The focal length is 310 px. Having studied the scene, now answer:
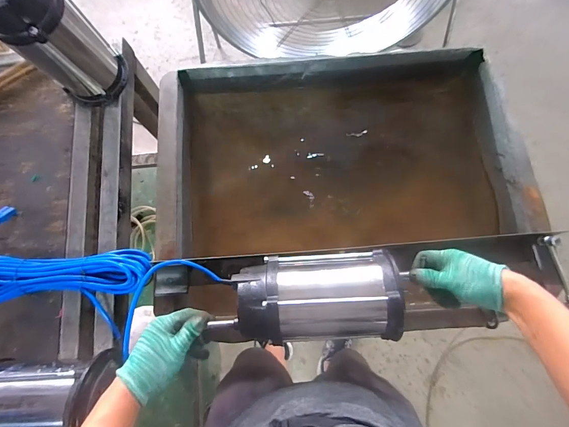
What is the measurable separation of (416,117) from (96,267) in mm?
773

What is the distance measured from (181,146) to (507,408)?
4.834 feet

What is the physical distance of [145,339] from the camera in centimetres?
43.2

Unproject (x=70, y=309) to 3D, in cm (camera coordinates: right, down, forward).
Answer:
(-40.6, 18.3, 58.6)

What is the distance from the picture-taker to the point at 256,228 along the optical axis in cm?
83.1

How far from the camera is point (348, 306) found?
1.519ft

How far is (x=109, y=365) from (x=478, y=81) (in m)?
0.93

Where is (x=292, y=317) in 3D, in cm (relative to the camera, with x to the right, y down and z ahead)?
(1.2, 15.7, 46.5)

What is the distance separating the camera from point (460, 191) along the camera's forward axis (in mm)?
712

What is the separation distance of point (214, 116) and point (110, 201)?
12.97 inches

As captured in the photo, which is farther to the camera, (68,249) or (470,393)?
(470,393)

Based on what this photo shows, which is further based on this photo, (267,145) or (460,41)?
(460,41)

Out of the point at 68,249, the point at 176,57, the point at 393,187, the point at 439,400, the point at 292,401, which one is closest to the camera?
the point at 292,401

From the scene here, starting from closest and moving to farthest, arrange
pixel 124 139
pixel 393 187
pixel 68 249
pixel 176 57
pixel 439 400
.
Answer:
pixel 68 249 → pixel 124 139 → pixel 393 187 → pixel 439 400 → pixel 176 57

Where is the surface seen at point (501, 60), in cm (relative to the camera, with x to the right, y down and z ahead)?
(117.8, -83.1, 163.1)

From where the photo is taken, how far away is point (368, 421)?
1.321ft

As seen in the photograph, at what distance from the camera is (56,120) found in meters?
0.67

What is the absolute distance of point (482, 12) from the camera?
153.3 cm

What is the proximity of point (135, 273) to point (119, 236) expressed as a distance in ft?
0.37

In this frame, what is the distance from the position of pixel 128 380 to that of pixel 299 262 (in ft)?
0.94

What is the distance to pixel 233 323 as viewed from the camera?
482mm

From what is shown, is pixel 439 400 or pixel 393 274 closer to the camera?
pixel 393 274

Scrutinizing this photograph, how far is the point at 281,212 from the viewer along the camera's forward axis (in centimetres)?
83.2
